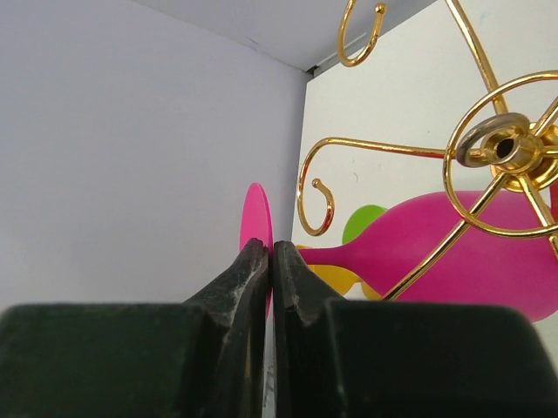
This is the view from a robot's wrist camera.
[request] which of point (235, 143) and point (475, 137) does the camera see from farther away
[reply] point (235, 143)
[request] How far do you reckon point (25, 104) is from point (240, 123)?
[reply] approx. 0.41 m
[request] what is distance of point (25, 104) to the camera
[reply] approx. 0.59 m
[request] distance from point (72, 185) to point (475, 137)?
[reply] approx. 0.67 m
